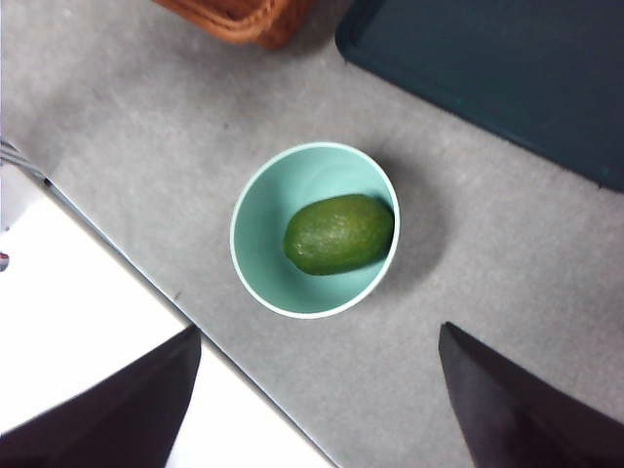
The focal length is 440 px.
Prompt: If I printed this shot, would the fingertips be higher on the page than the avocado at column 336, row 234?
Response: Nope.

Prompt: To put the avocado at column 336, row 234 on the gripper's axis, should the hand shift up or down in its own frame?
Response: Go down.

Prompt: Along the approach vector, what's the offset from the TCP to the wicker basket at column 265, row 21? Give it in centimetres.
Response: I'd say 26.5 cm.

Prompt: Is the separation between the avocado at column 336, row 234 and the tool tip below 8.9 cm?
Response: Nope

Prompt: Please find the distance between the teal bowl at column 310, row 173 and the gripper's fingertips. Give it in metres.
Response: 0.217 m from the fingertips.

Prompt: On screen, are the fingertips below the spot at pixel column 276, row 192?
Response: Yep.

